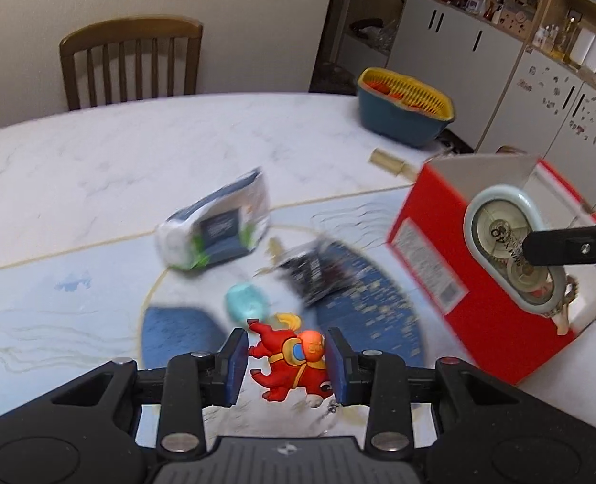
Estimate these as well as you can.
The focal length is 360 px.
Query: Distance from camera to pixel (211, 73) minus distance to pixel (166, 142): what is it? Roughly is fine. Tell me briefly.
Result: Looks like 74 centimeters.
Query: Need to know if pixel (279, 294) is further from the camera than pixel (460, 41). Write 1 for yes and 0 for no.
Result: 0
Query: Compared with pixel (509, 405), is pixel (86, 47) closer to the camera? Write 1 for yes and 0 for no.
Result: 0
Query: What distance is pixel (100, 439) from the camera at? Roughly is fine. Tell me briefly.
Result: Maybe 5 centimeters.
